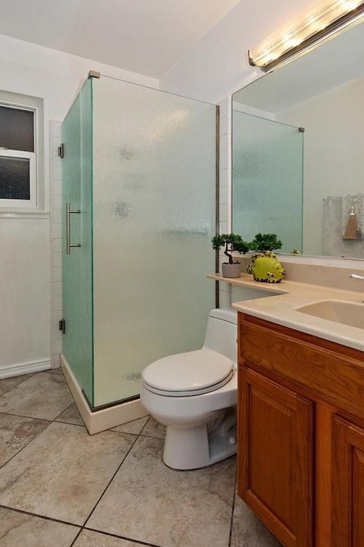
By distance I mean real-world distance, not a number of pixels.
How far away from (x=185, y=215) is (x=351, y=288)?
108cm

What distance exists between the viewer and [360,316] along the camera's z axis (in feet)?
3.57

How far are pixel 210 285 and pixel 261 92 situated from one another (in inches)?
47.6

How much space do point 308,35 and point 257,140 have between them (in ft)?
1.78

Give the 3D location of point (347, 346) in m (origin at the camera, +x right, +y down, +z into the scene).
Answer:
(0.40, 0.17, 0.75)

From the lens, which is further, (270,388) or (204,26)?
(204,26)

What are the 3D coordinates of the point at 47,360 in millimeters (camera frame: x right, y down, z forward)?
(-1092, 696, 2533)

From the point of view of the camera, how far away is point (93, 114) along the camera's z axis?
5.29 feet

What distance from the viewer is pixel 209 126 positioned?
2.01 m

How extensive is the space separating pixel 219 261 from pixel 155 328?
0.62 m

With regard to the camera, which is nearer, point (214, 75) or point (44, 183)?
point (214, 75)

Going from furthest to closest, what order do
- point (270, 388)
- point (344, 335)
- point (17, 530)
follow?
1. point (17, 530)
2. point (270, 388)
3. point (344, 335)

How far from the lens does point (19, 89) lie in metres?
2.21

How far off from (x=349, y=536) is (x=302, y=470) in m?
0.15

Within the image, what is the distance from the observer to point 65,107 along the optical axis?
7.83 ft

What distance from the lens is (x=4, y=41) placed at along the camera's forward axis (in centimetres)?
213

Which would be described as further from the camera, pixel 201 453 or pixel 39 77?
pixel 39 77

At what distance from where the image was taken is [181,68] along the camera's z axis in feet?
7.70

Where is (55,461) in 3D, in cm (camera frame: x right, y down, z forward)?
(-61, 90, 152)

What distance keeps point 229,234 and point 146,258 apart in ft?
1.72

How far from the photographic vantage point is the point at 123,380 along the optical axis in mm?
1850

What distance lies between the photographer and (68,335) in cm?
235

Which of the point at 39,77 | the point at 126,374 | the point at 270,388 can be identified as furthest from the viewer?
the point at 39,77
